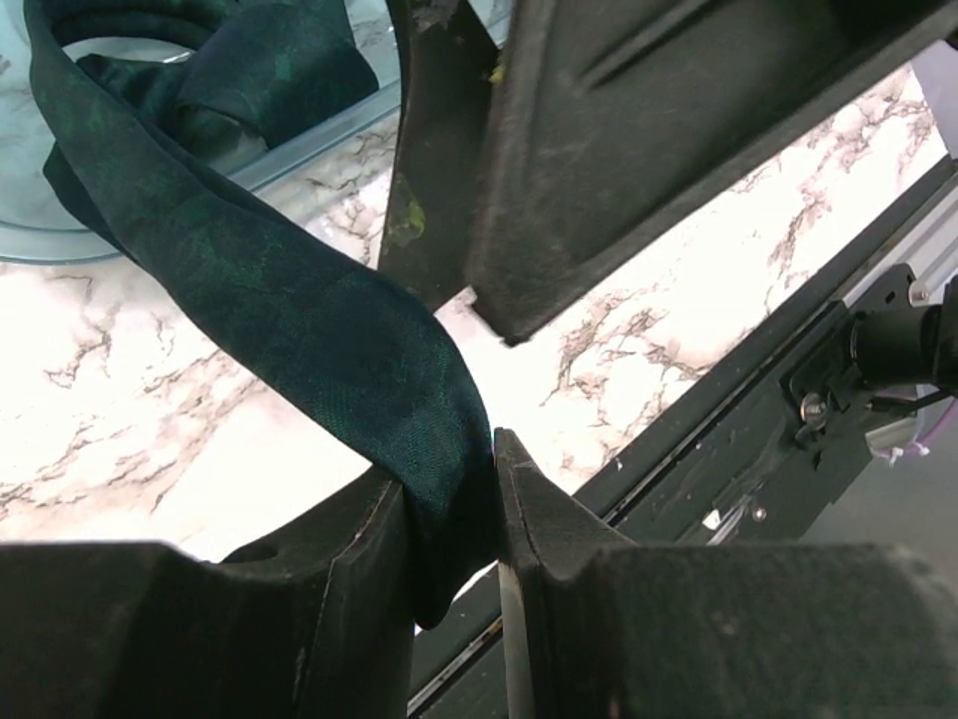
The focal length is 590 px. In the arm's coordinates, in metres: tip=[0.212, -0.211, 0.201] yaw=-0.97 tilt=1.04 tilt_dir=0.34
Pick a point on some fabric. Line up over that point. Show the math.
Fabric: at (331, 333)
Spot straight below the gripper: (457, 440)
Error right in the picture ≈ -0.036 m
Error up in the picture ≈ 0.022 m
Picture right, in the arm's axes = (cos(yaw), sin(yaw)) = (cos(-0.97), sin(-0.97)) = (0.565, -0.825)
Picture up, in the arm's axes = (-sin(yaw), cos(yaw)) = (0.825, 0.565)
Move = error right × picture right + error up × picture up = -0.036 × (0.565, -0.825) + 0.022 × (0.825, 0.565) = (-0.002, 0.042) m
Target = tip + move = (0.212, -0.211) + (-0.002, 0.042) = (0.210, -0.169) m
Distance to move = √((-0.002)² + 0.042²) = 0.042 m
Lined up before moving (within 0.02 m)? 0.042 ≥ 0.02, so no
